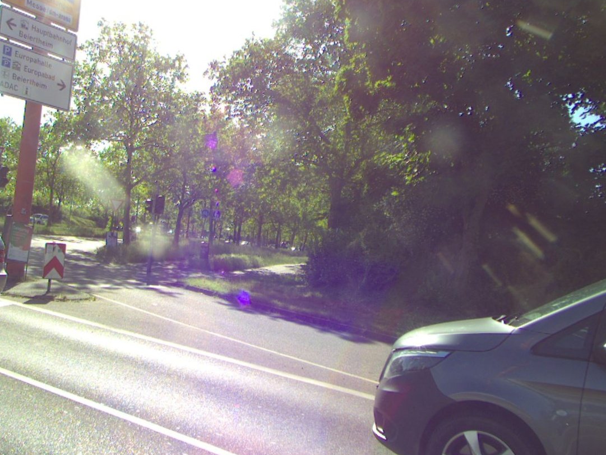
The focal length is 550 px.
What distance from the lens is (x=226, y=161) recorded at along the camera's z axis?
31186mm

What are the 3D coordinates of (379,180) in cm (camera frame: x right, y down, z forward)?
(208, -126, 1610)

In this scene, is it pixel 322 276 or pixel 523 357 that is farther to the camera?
pixel 322 276

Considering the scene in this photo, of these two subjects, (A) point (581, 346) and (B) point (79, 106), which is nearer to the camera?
(A) point (581, 346)

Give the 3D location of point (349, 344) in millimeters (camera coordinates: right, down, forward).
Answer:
(854, 2157, 10743)

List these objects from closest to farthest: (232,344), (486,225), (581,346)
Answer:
(581,346) < (232,344) < (486,225)

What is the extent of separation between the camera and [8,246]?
8.09 metres

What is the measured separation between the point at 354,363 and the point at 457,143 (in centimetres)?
568

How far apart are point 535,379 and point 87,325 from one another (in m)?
6.77

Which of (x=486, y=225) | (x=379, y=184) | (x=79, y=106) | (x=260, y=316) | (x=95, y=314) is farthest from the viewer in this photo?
(x=79, y=106)

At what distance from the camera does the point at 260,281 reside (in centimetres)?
2182

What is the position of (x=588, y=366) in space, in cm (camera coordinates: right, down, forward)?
(168, 81, 359)

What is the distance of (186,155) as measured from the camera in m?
34.2

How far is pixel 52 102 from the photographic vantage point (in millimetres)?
12779

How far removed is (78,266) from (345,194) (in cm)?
2356

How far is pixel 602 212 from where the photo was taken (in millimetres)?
16546

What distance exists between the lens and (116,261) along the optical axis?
80.7ft

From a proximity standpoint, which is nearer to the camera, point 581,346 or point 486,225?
point 581,346

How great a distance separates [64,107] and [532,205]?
1298 centimetres

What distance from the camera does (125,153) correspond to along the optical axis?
40.1 metres

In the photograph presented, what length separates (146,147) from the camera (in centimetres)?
3451

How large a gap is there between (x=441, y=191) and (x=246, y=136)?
58.4 feet

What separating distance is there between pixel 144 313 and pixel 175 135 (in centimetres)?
2351
